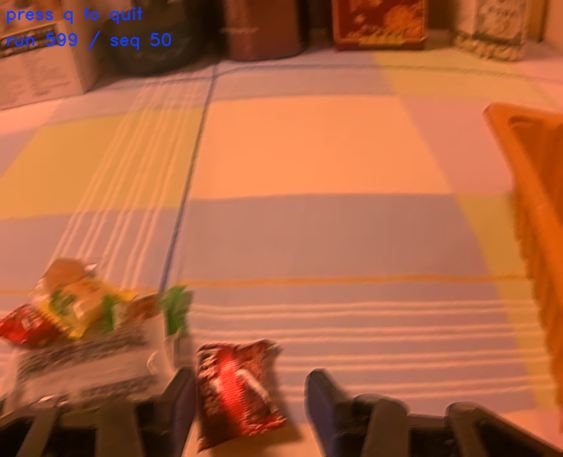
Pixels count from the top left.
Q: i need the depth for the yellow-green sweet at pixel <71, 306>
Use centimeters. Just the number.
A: 19
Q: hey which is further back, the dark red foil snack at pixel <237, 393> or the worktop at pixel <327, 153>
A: worktop
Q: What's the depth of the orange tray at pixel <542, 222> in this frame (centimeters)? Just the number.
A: 14
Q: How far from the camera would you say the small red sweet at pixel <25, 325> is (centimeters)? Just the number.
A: 18
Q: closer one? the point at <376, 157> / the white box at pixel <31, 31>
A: point at <376, 157>
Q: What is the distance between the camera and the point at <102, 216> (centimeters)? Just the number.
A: 27
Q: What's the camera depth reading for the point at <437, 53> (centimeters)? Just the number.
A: 45
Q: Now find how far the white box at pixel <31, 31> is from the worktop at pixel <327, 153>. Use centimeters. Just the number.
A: 34
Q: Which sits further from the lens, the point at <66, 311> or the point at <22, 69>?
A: point at <22, 69>
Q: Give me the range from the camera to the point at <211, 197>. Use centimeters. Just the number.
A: 27
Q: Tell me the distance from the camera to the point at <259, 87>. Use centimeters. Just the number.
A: 39
